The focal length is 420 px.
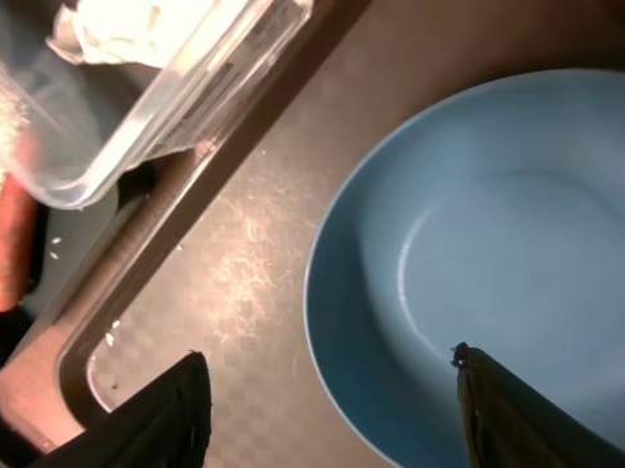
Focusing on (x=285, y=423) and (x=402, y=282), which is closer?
(x=402, y=282)

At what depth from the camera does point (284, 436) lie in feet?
0.94

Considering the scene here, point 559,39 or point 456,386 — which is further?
point 456,386

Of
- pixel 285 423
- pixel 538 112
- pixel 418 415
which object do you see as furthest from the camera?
pixel 285 423

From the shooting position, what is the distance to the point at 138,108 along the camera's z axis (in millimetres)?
137

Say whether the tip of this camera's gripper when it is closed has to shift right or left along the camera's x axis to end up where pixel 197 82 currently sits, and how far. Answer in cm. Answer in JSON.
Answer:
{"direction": "left", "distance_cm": 4.0}

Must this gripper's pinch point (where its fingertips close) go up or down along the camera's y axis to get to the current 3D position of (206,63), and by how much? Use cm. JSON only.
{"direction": "up", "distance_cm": 8.8}

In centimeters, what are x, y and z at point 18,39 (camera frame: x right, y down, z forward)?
(-16.9, -11.2, 24.6)

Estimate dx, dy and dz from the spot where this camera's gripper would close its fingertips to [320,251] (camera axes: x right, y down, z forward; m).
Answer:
(0.001, -0.026, 0.097)

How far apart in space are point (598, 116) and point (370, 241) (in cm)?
11.5

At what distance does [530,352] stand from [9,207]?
313 mm

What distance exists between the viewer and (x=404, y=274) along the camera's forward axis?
0.764 feet

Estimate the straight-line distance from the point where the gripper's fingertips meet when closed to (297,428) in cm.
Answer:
21.0

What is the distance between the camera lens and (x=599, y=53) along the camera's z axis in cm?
18.4

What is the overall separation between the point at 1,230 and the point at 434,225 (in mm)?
257

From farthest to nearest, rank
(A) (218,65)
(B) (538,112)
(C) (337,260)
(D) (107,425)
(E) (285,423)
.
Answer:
(E) (285,423) → (C) (337,260) → (B) (538,112) → (A) (218,65) → (D) (107,425)

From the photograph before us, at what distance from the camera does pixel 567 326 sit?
0.714 ft

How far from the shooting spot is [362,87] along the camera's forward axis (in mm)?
213

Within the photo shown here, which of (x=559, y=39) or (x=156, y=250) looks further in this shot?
(x=156, y=250)

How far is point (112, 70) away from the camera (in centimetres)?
23.6

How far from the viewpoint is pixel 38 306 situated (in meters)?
0.30

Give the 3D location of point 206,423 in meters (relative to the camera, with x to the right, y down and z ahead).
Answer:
(-0.024, 0.044, 0.098)

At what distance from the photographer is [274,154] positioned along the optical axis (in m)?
0.23

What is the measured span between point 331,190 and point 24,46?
0.20m

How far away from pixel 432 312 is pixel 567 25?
15.5cm

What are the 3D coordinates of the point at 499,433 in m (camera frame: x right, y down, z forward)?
(0.035, 0.037, 0.077)

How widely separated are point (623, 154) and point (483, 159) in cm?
5.7
